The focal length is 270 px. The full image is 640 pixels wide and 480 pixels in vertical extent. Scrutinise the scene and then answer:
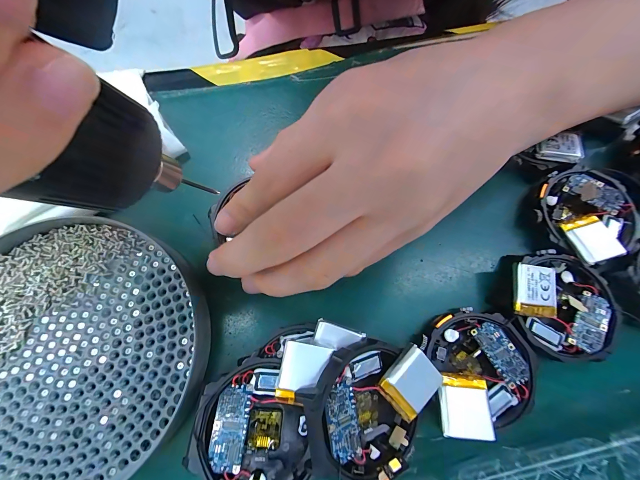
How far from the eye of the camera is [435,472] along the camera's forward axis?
110 mm

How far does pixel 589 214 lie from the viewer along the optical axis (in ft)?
0.46

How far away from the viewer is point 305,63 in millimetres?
170

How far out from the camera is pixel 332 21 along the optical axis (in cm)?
28.3

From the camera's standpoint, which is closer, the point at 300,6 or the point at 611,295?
the point at 611,295

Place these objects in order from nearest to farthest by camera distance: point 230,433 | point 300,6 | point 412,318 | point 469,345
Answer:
point 230,433, point 469,345, point 412,318, point 300,6

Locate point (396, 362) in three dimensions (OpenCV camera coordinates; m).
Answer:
(0.031, 0.049, 0.108)

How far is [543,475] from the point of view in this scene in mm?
112

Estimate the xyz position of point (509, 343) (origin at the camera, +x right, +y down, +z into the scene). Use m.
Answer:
(0.084, 0.046, 0.120)

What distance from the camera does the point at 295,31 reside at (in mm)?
291

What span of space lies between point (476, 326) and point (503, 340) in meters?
0.01

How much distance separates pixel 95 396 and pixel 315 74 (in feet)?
0.66

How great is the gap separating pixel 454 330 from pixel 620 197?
116mm

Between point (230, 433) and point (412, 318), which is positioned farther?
point (412, 318)

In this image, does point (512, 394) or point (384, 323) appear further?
point (384, 323)

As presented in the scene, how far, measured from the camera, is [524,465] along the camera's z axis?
11.0 cm

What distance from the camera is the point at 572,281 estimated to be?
13.2 cm

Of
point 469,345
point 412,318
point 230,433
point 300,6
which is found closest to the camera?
point 230,433

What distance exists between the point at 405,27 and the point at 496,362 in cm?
32.9

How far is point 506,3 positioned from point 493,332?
0.22 meters

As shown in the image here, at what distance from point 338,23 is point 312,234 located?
11.82 inches

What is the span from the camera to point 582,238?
0.14 metres

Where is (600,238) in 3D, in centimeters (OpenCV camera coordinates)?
(14.4, -0.1, 13.9)
